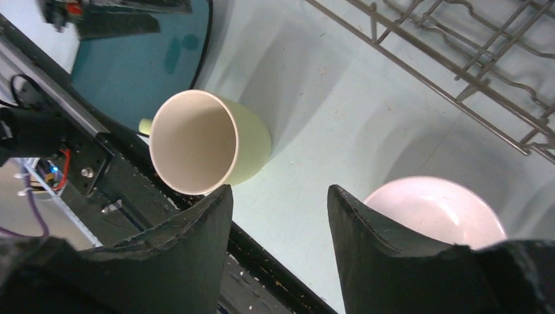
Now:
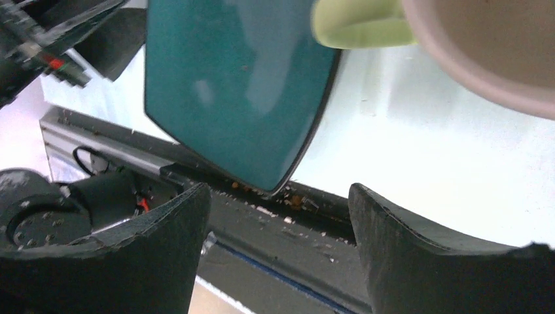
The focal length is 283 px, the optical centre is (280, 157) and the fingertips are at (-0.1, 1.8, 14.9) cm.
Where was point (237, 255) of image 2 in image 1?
[133, 223]
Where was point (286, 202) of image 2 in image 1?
[189, 202]
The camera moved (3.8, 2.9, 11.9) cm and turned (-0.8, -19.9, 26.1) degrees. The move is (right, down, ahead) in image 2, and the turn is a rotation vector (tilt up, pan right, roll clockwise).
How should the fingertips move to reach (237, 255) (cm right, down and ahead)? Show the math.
Match in image 1: (133, 223)
Lens distortion: small
Corrected for the turn = (133, 223) rotated by (0.8, 19.9, -26.1) degrees = (277, 245)
Shift in x = 277 - 237 = 40 px
Pixels from centre = 277 - 280 = -3 px
Depth = (focal length * move right - pixels from centre * move ahead) / shift = (283 * 3.8 - (-3) * 11.9) / 40 = (1075.4 - (-35.7)) / 40 = 1111.1 / 40 = 27.8 cm
Right of the camera = (x - centre x) * depth / focal length = (237 - 280) * 27.8 / 283 = -4.2 cm
Down from the camera = (y - centre y) * depth / focal length = (255 - 157) * 27.8 / 283 = 9.6 cm
From the fingertips = (right, down, depth) - fingertips = (-4.2, 9.6, 27.8) - (-0.1, 1.8, 14.9) = (-4.1, 7.8, 12.9) cm
If I closed now, would that point be between the fingertips? no
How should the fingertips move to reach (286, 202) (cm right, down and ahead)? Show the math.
Match in image 1: (189, 202)
Lens distortion: small
Corrected for the turn = (189, 202) rotated by (0.8, 19.9, -26.1) degrees = (314, 209)
Shift in x = 314 - 286 = 28 px
Pixels from centre = 314 - 280 = 34 px
Depth = (focal length * move right - pixels from centre * move ahead) / shift = (283 * 3.8 - 34 * 11.9) / 28 = (1075.4 - 404.6) / 28 = 670.8 / 28 = 24.0 cm
Right of the camera = (x - centre x) * depth / focal length = (286 - 280) * 24.0 / 283 = 0.5 cm
Down from the camera = (y - centre y) * depth / focal length = (202 - 157) * 24.0 / 283 = 3.8 cm
From the fingertips = (right, down, depth) - fingertips = (0.5, 3.8, 24.0) - (-0.1, 1.8, 14.9) = (0.6, 2.0, 9.1) cm
If I closed now, would that point be between the fingertips? no
